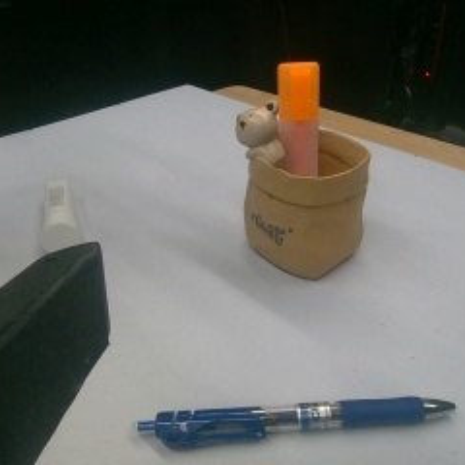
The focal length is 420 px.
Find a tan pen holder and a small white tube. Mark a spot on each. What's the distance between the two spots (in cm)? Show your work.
Tan pen holder: pixel (301, 210), depth ≈ 25.2 cm
Small white tube: pixel (64, 227), depth ≈ 30.8 cm
Difference in the image plane ≈ 16.7 cm
Depth difference = 30.8 − 25.2 = 5.6 cm
Total distance = √(difference in the image plane² + depth difference²) = √(16.7² + 5.6²) = 17.6 cm
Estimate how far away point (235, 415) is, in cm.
19.4
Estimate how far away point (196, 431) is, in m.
0.190
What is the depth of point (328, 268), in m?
0.279
